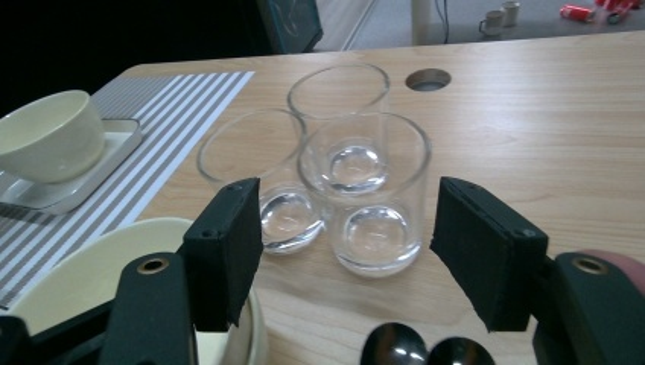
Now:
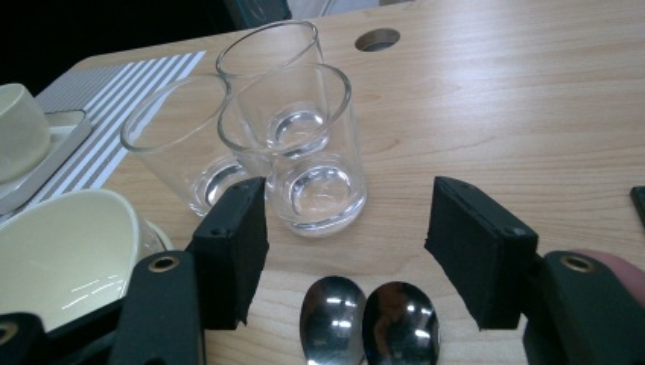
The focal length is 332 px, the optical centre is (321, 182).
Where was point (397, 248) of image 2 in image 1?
[454, 299]
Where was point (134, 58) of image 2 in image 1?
[183, 71]
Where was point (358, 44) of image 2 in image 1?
[407, 82]
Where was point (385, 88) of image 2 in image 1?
[437, 131]
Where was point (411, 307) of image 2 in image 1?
out of view
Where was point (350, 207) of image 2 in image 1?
[406, 251]
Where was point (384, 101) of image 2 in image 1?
[436, 144]
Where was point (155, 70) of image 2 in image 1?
[204, 85]
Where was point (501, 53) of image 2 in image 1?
[555, 108]
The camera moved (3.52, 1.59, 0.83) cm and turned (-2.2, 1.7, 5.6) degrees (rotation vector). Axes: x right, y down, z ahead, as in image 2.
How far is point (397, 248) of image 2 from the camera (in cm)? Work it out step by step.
In image 1: (454, 299)
Lens distortion: small
Corrected for the turn = (454, 299) rotated by (2.2, -1.7, -5.6) degrees = (451, 271)
Shift in x = 451 - 397 = 54 px
Pixels from centre = 451 - 321 = 130 px
Depth = (focal length × move right - pixels from centre × move ahead) / shift = (332 × 3.52 - 130 × 0.83) / 54 = (1168.64 - 107.9) / 54 = 1060.74 / 54 = 19.6 cm
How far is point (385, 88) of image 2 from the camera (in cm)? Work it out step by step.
In image 1: (437, 131)
Lens distortion: small
Corrected for the turn = (437, 131) rotated by (2.2, -1.7, -5.6) degrees = (421, 108)
Shift in x = 421 - 385 = 36 px
Pixels from centre = 421 - 321 = 100 px
Depth = (focal length × move right - pixels from centre × move ahead) / shift = (332 × 3.52 - 100 × 0.83) / 36 = (1168.64 - 83) / 36 = 1085.64 / 36 = 30.2 cm
